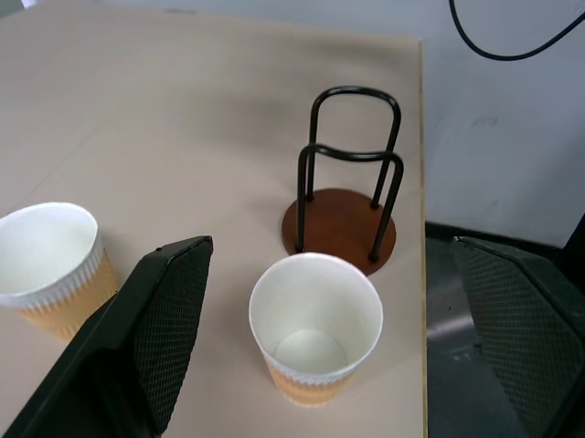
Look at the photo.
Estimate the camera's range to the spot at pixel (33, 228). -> 0.242 metres.
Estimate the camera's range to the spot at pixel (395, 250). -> 0.330 metres.
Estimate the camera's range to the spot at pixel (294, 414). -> 0.240 metres.
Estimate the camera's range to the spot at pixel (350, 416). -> 0.240 metres.
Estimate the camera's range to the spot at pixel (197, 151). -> 0.420 metres.
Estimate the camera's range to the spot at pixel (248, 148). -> 0.423 metres.
